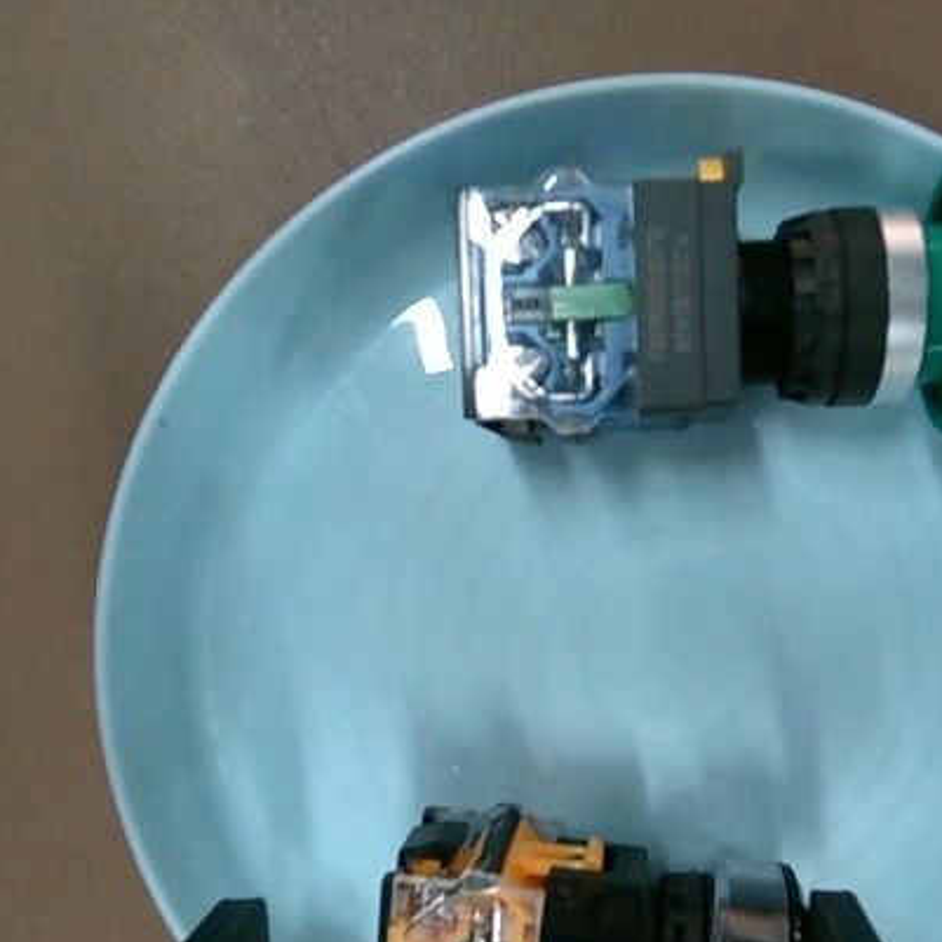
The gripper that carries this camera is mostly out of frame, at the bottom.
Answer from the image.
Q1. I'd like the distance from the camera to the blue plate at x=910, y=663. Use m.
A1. 0.163 meters.

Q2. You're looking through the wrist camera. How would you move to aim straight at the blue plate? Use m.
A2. 0.066 meters to the right / 0.045 meters up.

